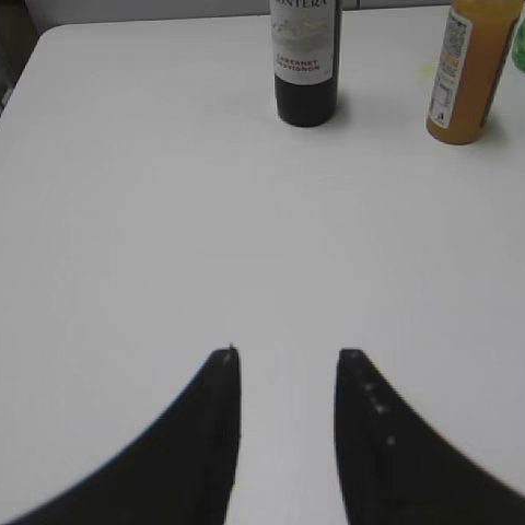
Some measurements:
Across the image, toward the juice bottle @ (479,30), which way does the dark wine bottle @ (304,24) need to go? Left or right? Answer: Right
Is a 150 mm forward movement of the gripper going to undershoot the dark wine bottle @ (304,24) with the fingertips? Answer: Yes
